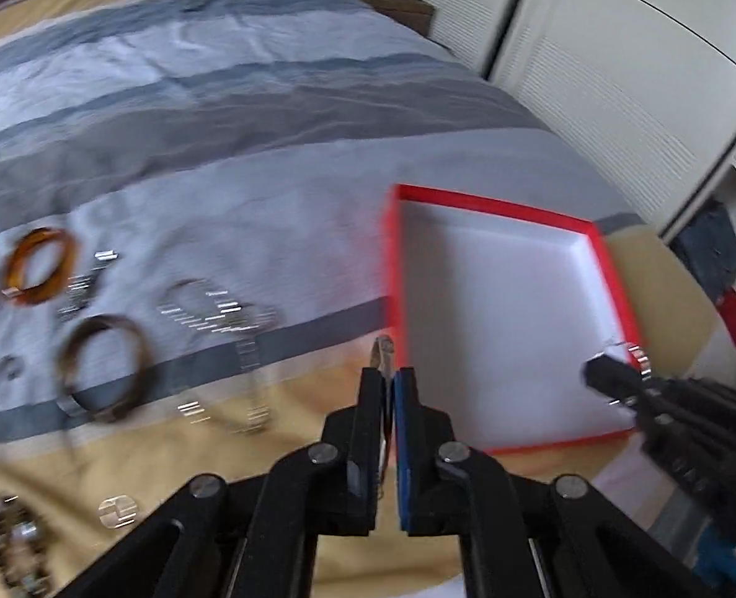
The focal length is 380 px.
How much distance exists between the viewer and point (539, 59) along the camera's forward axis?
1055 millimetres

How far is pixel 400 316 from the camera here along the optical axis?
0.24 meters

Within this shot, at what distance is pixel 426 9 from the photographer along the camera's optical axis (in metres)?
1.35

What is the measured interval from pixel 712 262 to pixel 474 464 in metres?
1.41

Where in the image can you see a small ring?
(118, 512)

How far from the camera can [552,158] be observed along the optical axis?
1.479 ft

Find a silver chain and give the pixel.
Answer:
(249,354)

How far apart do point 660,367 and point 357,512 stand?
0.36 metres

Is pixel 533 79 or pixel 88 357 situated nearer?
pixel 88 357

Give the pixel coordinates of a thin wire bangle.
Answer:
[383, 351]

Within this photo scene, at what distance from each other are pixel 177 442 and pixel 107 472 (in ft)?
0.18

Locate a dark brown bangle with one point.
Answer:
(106, 370)

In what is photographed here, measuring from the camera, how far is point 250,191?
310 mm

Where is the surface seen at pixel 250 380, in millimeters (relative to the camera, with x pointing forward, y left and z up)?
(226, 73, -51)

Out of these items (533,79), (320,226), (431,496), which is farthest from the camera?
(533,79)

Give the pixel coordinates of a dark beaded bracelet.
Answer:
(19, 553)

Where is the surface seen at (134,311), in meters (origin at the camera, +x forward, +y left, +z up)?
(0.233, 0.165, -0.011)

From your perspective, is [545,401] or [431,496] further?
[545,401]

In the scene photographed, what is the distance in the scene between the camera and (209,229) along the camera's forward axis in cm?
28.1

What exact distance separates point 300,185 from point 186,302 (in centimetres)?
14.6

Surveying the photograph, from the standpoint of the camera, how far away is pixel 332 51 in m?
0.55

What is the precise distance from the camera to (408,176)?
35.7 cm

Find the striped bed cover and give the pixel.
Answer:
[221,122]
